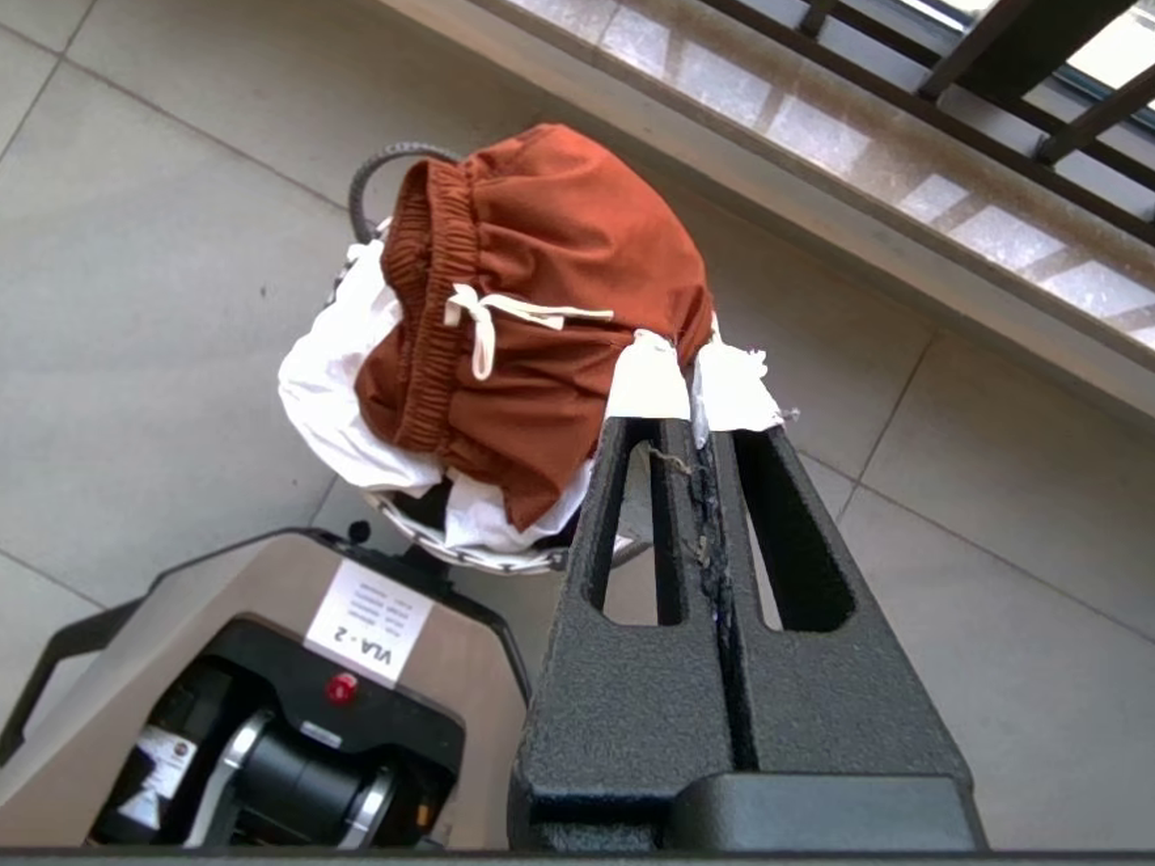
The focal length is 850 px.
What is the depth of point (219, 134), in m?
1.18
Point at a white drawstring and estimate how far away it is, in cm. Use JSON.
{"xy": [549, 316], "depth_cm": 66.3}
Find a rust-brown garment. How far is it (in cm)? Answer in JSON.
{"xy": [537, 224], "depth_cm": 66.7}
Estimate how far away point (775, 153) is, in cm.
89.4
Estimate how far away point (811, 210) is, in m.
1.01
